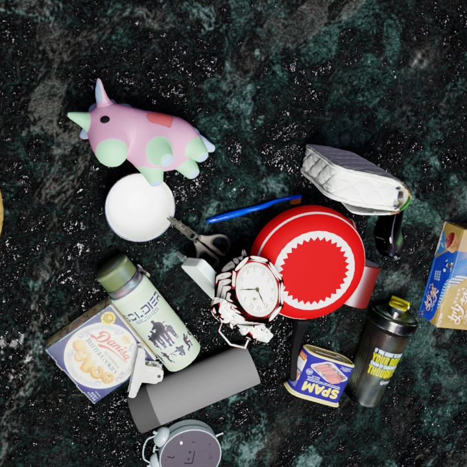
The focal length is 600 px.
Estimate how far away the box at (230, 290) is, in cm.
105.3
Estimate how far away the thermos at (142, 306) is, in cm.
106.7
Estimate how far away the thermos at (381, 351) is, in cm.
118.3
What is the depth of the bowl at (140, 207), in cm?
101.6
